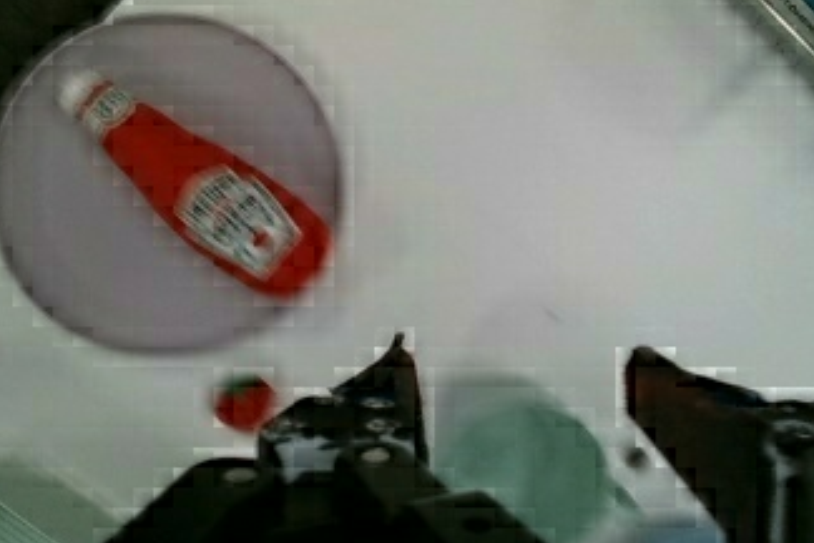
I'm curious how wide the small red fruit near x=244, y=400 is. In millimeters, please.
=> 45 mm or so.
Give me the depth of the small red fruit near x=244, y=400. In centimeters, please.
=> The depth is 58.4 cm.
